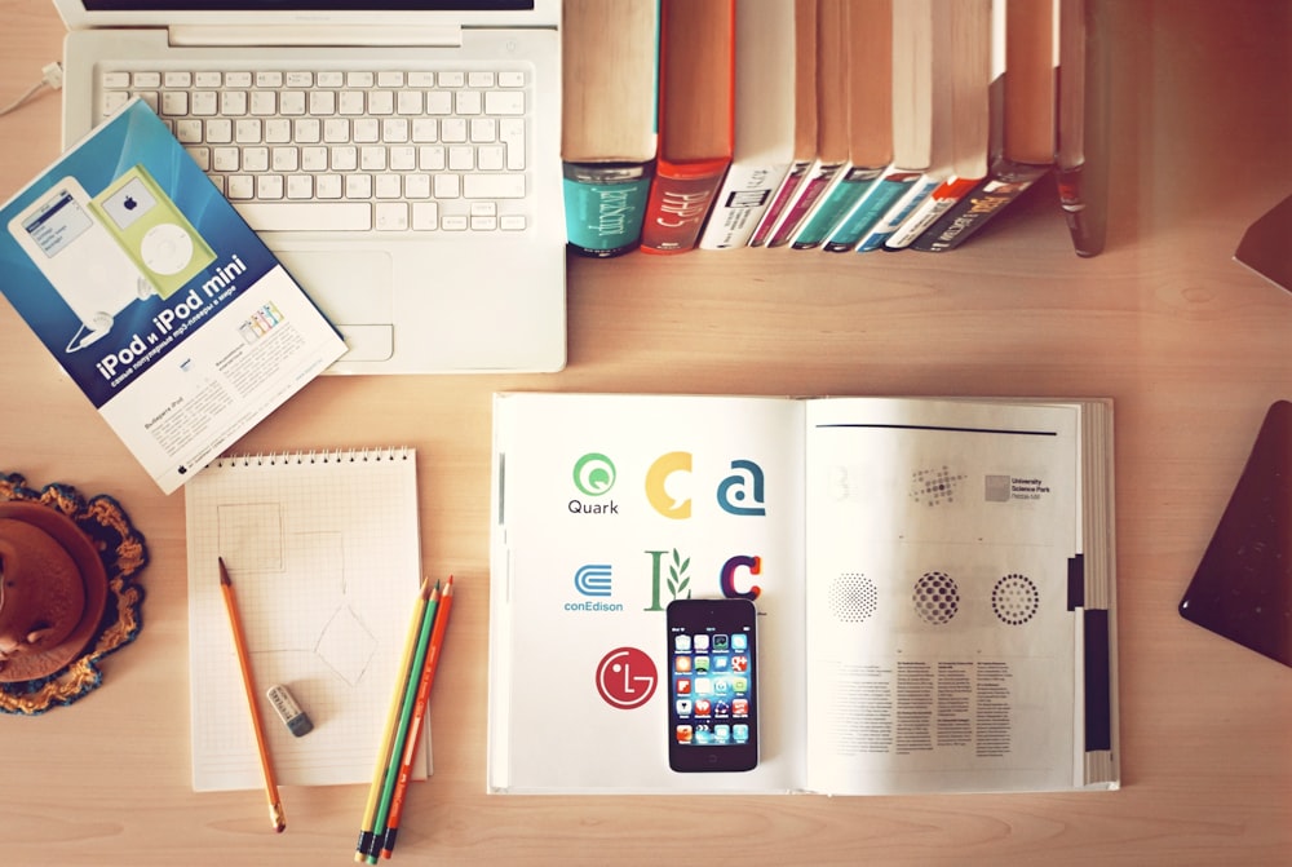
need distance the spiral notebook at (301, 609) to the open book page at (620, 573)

8 in

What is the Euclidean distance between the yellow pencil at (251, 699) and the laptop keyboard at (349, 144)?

approx 14 in

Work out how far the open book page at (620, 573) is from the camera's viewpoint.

Its depth is about 33 in.

